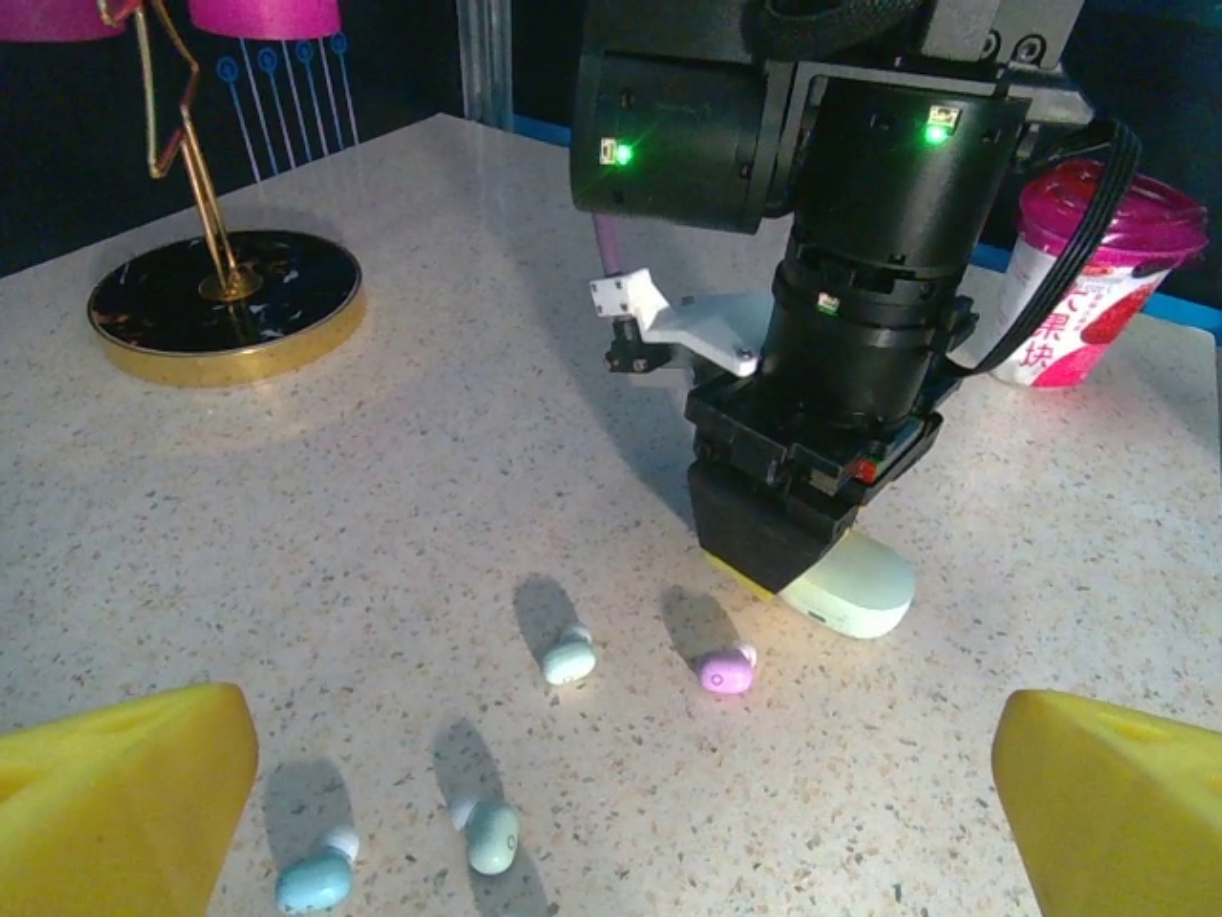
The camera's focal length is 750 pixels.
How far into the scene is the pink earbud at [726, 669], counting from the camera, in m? 0.279 m.
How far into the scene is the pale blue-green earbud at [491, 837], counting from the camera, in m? 0.229 m.
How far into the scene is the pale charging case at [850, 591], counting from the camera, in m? 0.294 m.
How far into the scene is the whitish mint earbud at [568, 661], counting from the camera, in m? 0.279 m.
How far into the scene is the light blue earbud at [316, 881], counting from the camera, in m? 0.217 m.
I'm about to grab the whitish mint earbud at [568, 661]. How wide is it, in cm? 2.3 cm.
